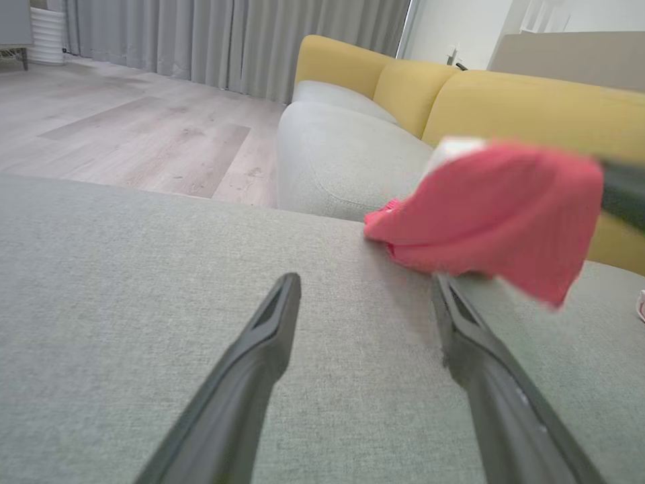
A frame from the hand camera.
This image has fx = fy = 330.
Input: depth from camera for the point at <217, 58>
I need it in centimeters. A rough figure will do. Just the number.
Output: 327
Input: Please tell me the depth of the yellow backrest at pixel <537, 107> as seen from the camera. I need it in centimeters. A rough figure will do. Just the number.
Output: 86
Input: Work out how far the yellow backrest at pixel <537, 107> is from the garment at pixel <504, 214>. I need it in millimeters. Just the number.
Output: 923
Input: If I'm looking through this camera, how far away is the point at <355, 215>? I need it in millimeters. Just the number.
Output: 595
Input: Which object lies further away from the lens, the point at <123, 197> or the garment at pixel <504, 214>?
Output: point at <123, 197>
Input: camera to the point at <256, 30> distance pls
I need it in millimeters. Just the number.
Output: 3182
